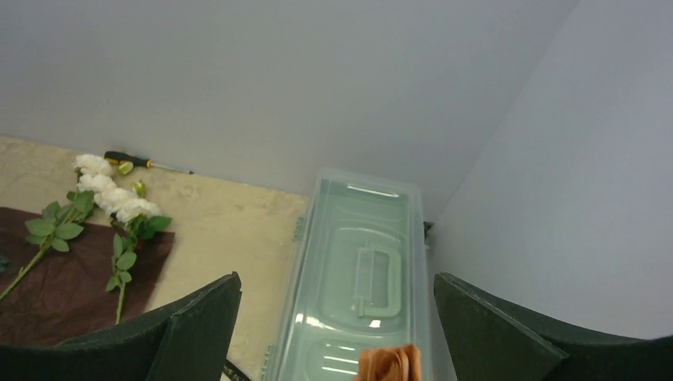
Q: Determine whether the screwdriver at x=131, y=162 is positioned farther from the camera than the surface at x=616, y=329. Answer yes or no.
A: yes
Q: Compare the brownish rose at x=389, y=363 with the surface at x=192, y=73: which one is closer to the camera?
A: The brownish rose at x=389, y=363 is closer to the camera.
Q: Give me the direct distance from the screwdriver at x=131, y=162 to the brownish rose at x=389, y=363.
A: That's roughly 80.5 cm.
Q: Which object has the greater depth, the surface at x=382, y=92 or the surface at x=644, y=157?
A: That would be the surface at x=382, y=92.
